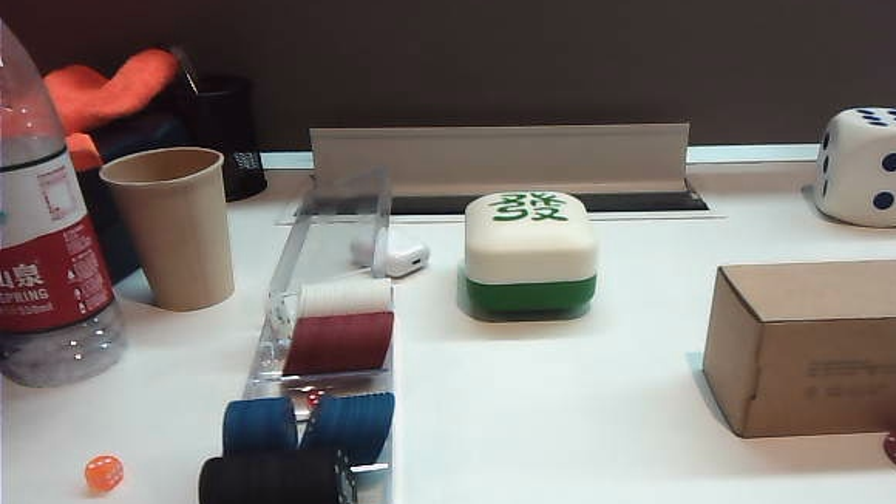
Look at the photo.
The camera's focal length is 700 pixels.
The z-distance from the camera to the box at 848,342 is 33.2 cm.
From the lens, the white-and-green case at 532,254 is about 43.4 cm away.
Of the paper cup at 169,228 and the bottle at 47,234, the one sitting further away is the paper cup.
